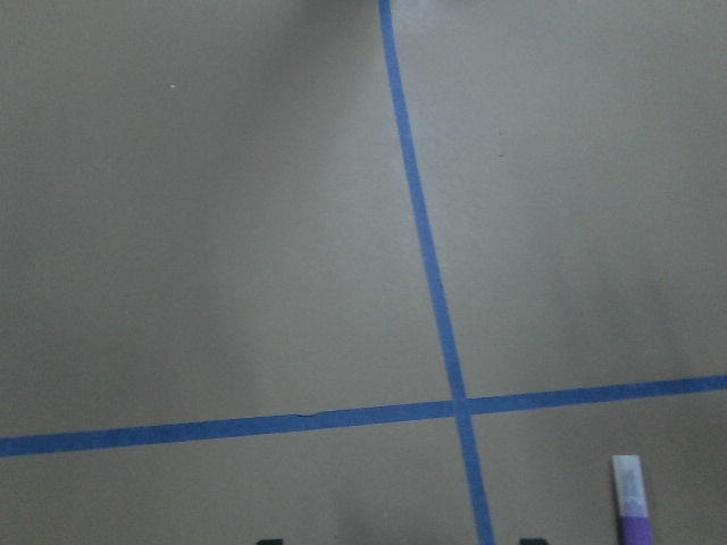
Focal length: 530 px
Q1. The point at (x=515, y=161) from the point at (x=134, y=447), distance (centimetres)? Return JSON.
A1. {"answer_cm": 33.0}

Q2. Quick one: depth of the point at (x=134, y=447) (centimetres)? Return JSON.
A2. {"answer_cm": 29.6}

Q3. Looking at this photo, what's the depth of the point at (x=602, y=294) (centimetres)? Return JSON.
A3. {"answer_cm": 37.9}

Q4. what depth is the point at (x=693, y=362) at
Measure in centimetres. Return JSON.
A4. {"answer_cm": 37.0}

Q5. What is the depth value of the point at (x=52, y=22) (centimetres)? Return JSON.
A5. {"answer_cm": 39.6}

